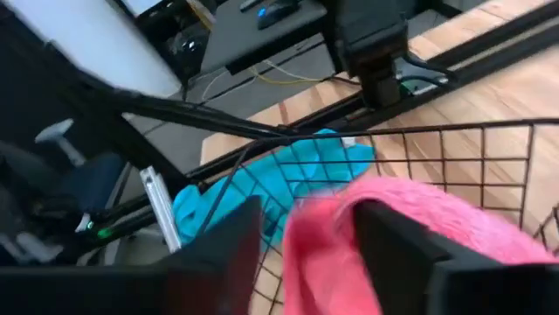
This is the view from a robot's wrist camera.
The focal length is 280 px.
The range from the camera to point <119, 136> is 39.8 centimeters.
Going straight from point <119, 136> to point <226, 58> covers 48.5 centimeters.
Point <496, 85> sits 39.0 centimeters from the camera.
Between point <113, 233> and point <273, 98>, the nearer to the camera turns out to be point <113, 233>.
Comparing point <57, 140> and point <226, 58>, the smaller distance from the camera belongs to point <226, 58>.
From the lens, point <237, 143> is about 57.2 centimeters away.
